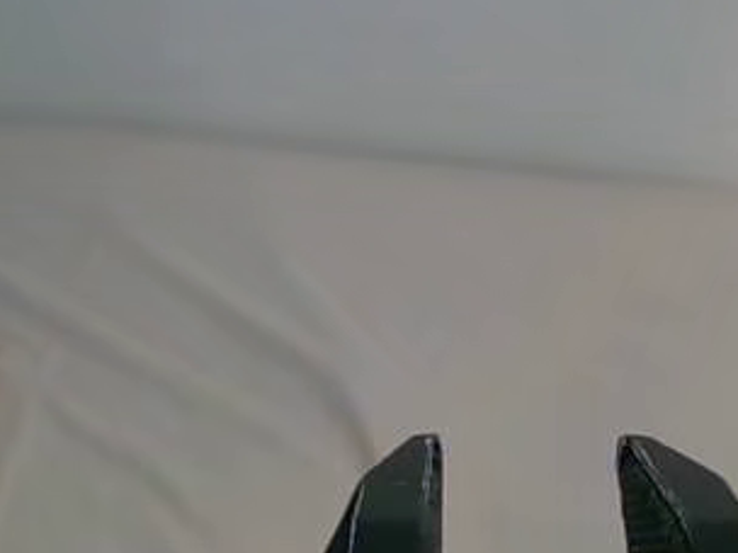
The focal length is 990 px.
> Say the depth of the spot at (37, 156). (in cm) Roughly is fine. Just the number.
92
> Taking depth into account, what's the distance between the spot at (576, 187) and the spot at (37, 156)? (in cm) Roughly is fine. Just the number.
49
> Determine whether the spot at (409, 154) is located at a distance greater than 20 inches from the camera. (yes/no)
yes
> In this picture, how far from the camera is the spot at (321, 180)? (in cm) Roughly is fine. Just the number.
90
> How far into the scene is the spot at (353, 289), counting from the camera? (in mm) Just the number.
771
